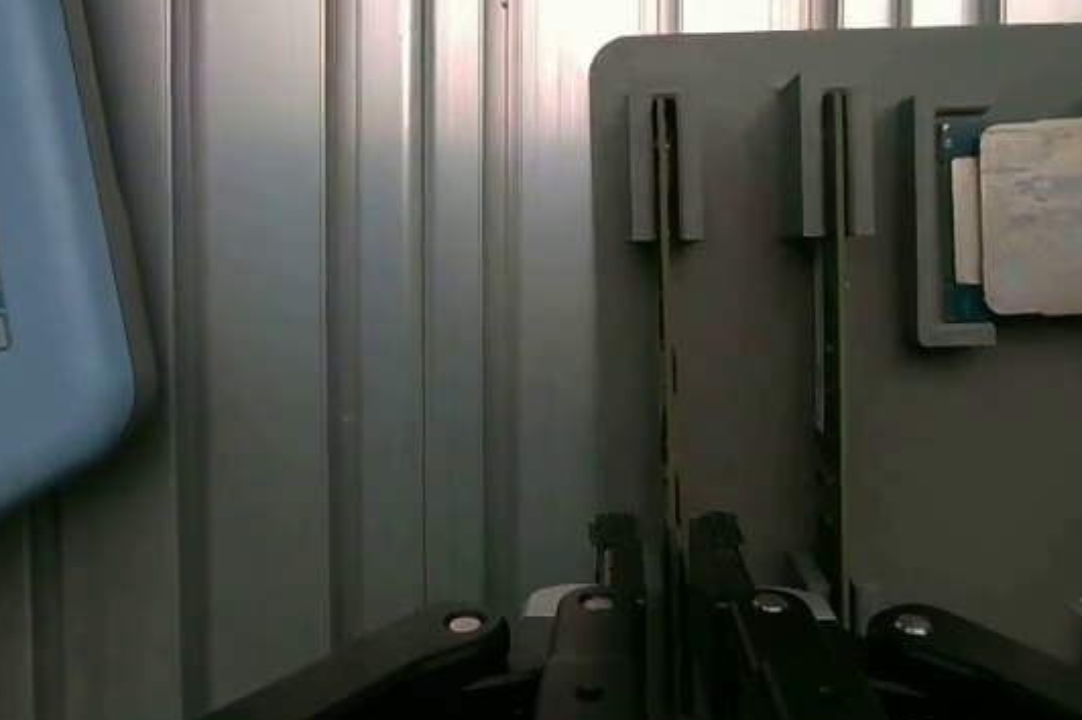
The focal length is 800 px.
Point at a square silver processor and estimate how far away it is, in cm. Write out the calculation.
Location: (1076, 192)
Endpoints: (1073, 118), (1073, 314)
Apparent size = 314 - 118 = 196 px
True size ≈ 4.3 cm
Distance from the camera = focal length · true size / apparent size = 800 · 4.3 / 196 = 17.6 cm
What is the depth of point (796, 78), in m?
0.174
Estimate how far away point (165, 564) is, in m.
0.203
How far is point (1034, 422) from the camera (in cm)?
19.1
